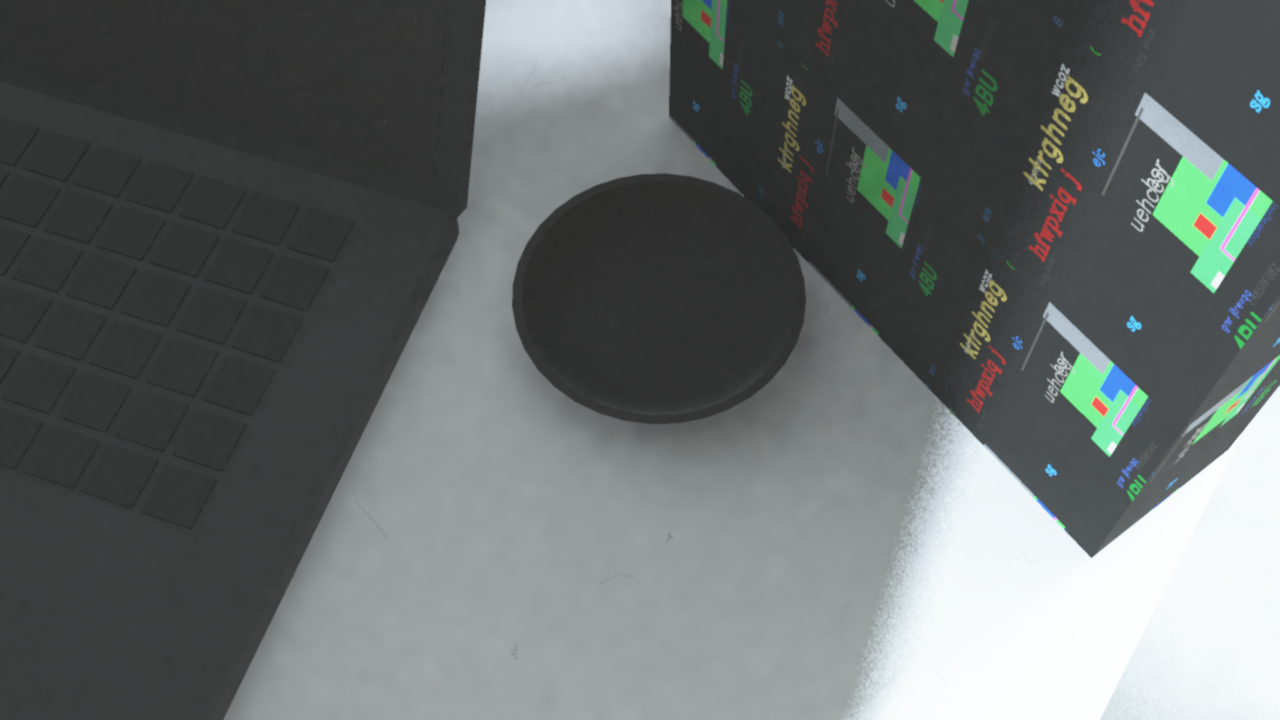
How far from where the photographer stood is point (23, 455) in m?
0.430

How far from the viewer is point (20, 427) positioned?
433mm

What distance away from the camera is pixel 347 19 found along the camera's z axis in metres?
0.445

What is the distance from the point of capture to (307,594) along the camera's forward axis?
0.421m

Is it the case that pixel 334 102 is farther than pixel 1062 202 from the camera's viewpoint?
Yes

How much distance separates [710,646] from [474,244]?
0.504 feet

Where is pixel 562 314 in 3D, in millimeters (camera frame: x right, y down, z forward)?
(-24, -14, 458)

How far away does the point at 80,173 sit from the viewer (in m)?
0.478

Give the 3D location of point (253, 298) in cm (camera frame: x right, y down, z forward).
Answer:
(-11.9, -1.9, 45.6)

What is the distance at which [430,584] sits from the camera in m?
0.423

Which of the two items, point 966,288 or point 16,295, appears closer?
point 966,288

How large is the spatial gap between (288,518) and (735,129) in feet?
0.594

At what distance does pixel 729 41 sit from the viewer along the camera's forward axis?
0.436 metres

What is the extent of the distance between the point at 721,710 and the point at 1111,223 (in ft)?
0.553

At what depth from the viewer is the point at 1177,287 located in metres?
0.324

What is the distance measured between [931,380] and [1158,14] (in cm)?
17.9

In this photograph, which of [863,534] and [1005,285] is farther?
[863,534]

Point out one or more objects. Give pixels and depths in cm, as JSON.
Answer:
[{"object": "bowl", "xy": [658, 298], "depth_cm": 46.4}]
